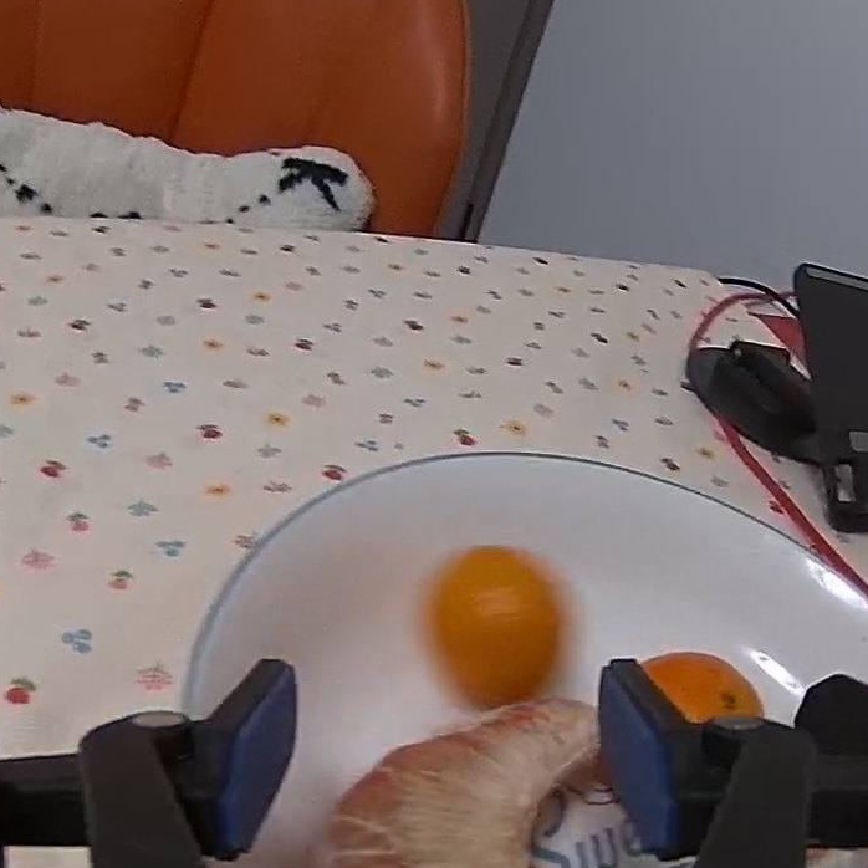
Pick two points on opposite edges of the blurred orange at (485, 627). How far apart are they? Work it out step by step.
True span ≈ 3.5 cm
Endpoints: (427, 639), (567, 611)
Span in the image = sqrt((567 - 427)^2 + (639 - 611)^2) = 143 px
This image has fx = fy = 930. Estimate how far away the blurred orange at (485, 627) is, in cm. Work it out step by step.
Distance = focal length * true span / span in the image = 930 * 3.5 / 143 = 22.8 cm
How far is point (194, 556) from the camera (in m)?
0.251
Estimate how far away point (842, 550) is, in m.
0.344
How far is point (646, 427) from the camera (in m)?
0.378
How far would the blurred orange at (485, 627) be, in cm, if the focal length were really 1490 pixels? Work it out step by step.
Distance = focal length * true span / span in the image = 1490 * 3.5 / 143 = 36.5 cm
